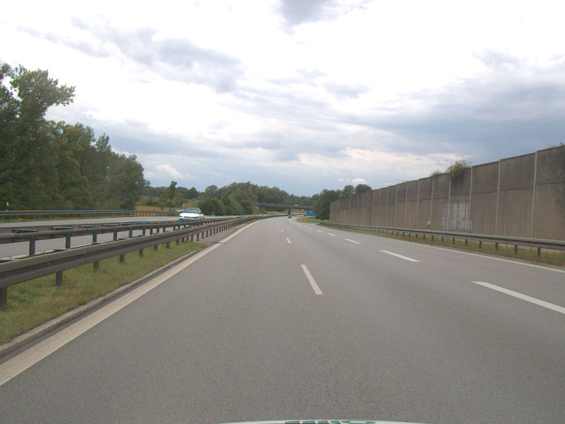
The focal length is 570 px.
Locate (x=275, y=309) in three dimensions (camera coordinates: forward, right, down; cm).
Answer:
(918, -11, 150)

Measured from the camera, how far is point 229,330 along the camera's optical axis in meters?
7.57

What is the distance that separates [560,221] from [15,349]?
2126 centimetres

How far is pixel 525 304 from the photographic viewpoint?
1002 centimetres

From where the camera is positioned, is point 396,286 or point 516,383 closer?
point 516,383

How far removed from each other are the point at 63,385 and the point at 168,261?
436 inches

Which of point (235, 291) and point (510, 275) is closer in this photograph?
point (235, 291)

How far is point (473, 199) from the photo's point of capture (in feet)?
106

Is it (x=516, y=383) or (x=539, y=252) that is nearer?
(x=516, y=383)

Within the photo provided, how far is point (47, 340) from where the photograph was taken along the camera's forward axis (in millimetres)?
6807

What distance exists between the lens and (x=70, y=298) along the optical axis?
30.0 ft

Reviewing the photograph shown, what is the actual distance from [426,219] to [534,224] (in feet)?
58.0

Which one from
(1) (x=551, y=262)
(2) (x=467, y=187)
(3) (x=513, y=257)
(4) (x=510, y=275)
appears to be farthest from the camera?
(2) (x=467, y=187)

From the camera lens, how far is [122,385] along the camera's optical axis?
5213mm

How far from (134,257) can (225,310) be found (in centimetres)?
672

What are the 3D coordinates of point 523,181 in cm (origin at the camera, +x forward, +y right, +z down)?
(2573, 1102, -133)

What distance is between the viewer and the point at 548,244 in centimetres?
1957

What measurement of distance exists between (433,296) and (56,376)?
743 cm

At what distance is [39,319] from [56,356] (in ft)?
4.59

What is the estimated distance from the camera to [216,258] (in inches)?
741

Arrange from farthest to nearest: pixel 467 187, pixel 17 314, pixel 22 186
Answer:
pixel 22 186, pixel 467 187, pixel 17 314

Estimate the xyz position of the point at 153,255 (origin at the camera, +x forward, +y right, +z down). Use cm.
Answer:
(1642, -369, 118)

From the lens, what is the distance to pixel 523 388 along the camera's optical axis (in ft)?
16.8
